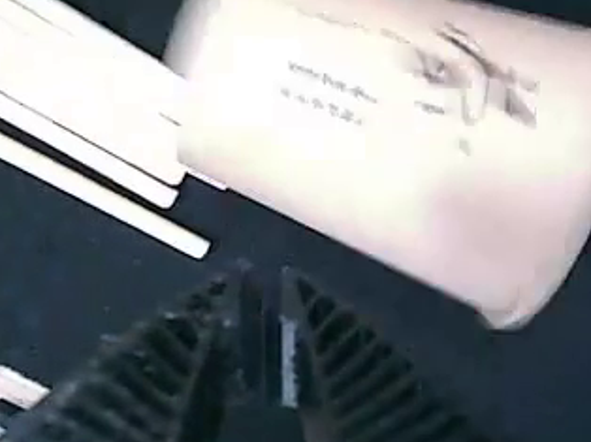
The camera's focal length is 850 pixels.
Prompt: how far away is pixel (83,158) from the camera in this shot
Response: 233 mm

Prompt: how far away is pixel (46,32) from the camera in this shot
Response: 222 mm

Prompt: how far away is pixel (113,27) from the camera in this shot
Response: 224 mm

Prompt: how far away is pixel (371,373) from the camera in this shot
Response: 111 mm

Prompt: how far away is pixel (266,416) from the camera in this shot
Response: 262 mm

Prompt: how far away is pixel (209,268) from the camera in this shot
Response: 247 mm

Prompt: How far away from the viewer does pixel (422,290) sit?
Response: 252 mm

Prompt: Report the point-to-point distance between pixel (371,373) and pixel (266,416).
Response: 157 mm

